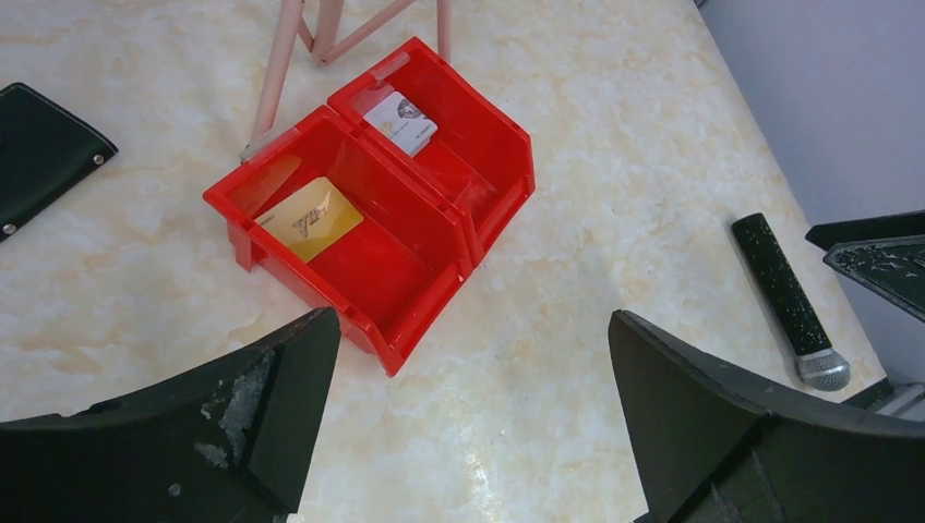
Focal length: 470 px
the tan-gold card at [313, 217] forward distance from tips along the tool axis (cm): 21
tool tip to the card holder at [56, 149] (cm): 37
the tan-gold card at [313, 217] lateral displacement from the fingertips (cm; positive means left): 14
